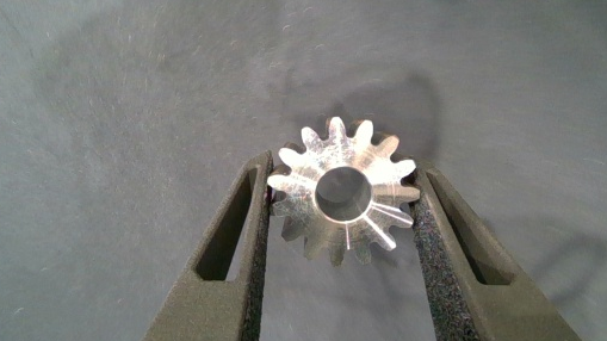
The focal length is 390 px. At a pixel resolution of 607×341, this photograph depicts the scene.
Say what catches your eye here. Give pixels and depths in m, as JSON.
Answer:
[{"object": "smaller gear", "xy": [309, 208], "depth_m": 0.105}]

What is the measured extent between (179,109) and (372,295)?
12.0 cm

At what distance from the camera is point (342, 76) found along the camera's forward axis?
16.3cm

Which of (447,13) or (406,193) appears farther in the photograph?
(447,13)

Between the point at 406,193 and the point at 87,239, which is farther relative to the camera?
the point at 87,239

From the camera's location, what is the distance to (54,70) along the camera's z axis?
17.2cm

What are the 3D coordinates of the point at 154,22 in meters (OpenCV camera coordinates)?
(-0.063, -0.063, 0.165)

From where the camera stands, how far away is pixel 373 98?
0.16 metres

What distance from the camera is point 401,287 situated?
174 mm

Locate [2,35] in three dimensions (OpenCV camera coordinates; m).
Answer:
(-0.133, -0.060, 0.171)

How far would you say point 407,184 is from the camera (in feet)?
0.36

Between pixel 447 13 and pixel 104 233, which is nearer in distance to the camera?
pixel 447 13

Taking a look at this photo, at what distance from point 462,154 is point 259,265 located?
0.11 metres

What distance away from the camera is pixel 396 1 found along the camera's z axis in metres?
0.16

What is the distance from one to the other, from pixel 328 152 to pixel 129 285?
13.2 cm

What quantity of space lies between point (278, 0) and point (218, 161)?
0.237ft

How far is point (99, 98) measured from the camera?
0.563ft

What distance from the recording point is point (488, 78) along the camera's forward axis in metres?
0.16
